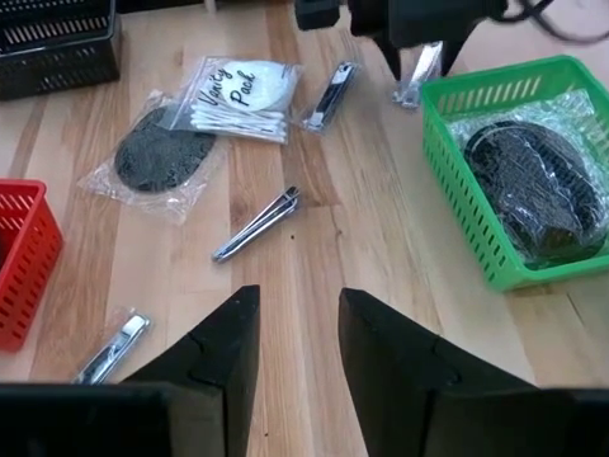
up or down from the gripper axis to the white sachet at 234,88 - Up
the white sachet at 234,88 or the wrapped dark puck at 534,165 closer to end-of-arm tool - The wrapped dark puck
